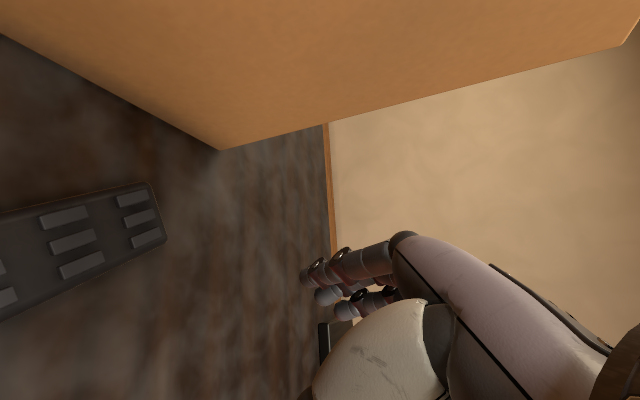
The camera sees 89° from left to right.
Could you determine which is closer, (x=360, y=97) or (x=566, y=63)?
(x=360, y=97)

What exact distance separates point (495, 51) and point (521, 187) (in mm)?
2714

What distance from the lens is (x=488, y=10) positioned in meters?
0.183

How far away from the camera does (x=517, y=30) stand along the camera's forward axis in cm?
19.9

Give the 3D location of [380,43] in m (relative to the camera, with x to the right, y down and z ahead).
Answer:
(0.038, -0.098, 0.203)

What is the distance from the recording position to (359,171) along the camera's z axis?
10.095ft

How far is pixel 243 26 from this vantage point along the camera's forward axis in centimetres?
18.4

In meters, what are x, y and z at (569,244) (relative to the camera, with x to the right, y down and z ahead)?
(1.780, 0.318, 2.314)

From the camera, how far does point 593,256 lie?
224.6 centimetres

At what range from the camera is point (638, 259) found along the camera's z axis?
2.150 m

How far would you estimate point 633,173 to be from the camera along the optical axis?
2262mm

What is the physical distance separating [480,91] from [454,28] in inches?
119.36

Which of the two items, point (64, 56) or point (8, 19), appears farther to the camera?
point (64, 56)

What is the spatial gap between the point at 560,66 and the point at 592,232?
133.6 cm

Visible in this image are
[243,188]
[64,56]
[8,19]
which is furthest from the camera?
[243,188]

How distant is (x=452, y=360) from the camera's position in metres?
0.066

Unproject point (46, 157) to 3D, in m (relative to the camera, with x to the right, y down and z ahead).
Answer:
(-0.162, -0.025, 0.192)

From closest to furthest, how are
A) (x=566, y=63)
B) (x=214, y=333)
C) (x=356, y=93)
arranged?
(x=356, y=93) → (x=214, y=333) → (x=566, y=63)

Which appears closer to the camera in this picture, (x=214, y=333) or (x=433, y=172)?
(x=214, y=333)

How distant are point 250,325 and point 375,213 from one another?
2641 millimetres

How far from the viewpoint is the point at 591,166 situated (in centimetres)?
236.6

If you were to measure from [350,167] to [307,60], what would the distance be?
2.933m

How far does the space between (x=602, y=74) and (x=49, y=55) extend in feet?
11.019
